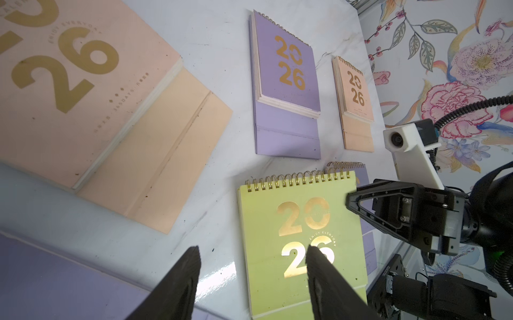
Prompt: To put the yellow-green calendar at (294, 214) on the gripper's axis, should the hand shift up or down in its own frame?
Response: down

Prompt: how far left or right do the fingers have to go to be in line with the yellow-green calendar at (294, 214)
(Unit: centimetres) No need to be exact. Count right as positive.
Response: +5

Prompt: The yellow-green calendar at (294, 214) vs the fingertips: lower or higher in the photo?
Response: higher

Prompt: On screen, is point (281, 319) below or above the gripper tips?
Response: below

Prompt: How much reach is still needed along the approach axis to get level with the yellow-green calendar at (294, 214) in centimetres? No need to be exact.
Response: 10

